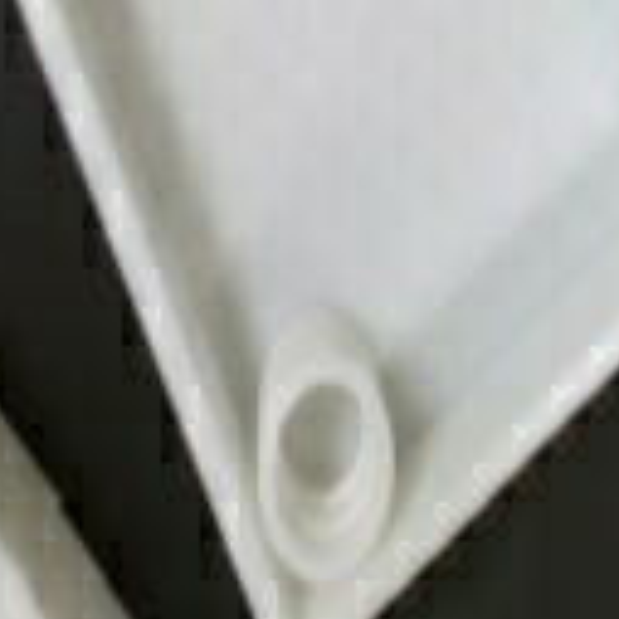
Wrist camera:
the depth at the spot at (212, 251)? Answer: 19.8 centimetres.
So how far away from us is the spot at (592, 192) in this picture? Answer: 20.4 centimetres.
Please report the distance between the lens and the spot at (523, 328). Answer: 20.8 centimetres.
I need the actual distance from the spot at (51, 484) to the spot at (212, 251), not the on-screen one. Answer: 5.6 centimetres.
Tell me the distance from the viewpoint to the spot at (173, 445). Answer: 20.8 centimetres.
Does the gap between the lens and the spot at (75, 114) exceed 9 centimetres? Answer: Yes.
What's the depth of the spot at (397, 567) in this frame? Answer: 18.6 centimetres.
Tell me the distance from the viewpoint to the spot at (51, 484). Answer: 20.7 centimetres.
